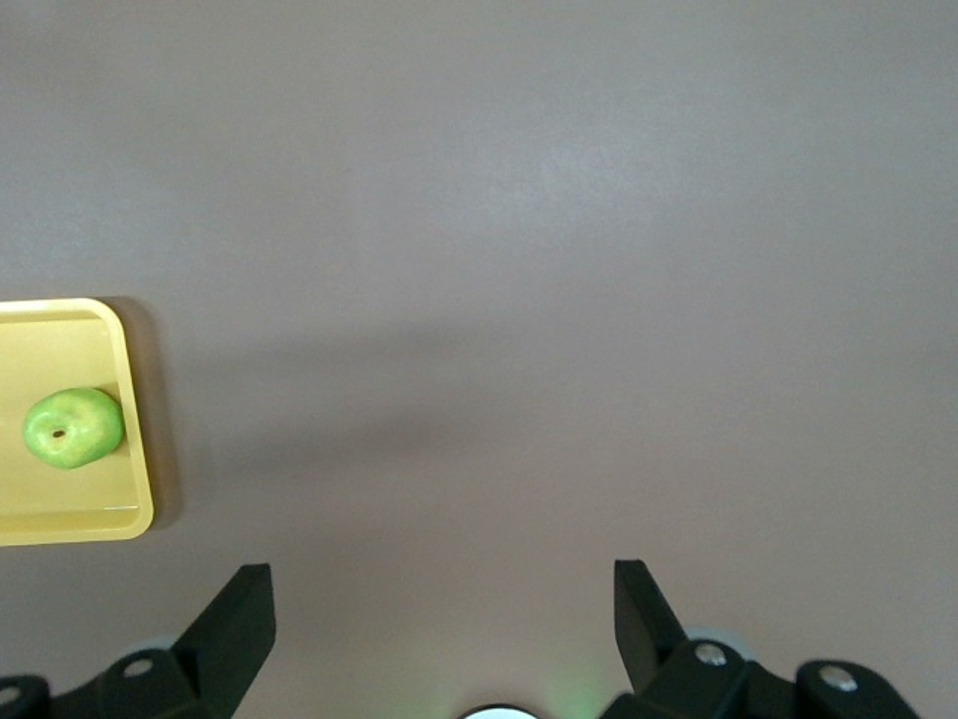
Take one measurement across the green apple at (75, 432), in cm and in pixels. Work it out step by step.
Physical span ≈ 7.7 cm
Opposite edges: (59, 391), (88, 464)
Span in pixels = √((88 - 59)² + (464 - 391)²) = 79 px
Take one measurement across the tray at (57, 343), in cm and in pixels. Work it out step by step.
Physical span ≈ 26.6 cm
Opposite edges: (76, 298), (76, 541)
Span in pixels = 541 - 298 = 243 px
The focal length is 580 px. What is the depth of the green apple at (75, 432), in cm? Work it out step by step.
Depth = focal length × physical span / span in pixels = 580 × 7.7 / 79 = 56.5 cm
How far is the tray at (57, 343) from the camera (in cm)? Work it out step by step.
Depth = focal length × physical span / span in pixels = 580 × 26.6 / 243 = 63.5 cm
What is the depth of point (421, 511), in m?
0.652
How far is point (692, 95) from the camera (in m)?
0.567
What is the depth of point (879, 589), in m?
0.671
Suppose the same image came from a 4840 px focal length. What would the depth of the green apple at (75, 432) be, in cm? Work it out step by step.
Depth = focal length × physical span / span in pixels = 4840 × 7.7 / 79 = 471.7 cm
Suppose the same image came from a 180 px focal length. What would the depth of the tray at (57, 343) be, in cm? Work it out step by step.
Depth = focal length × physical span / span in pixels = 180 × 26.6 / 243 = 19.7 cm
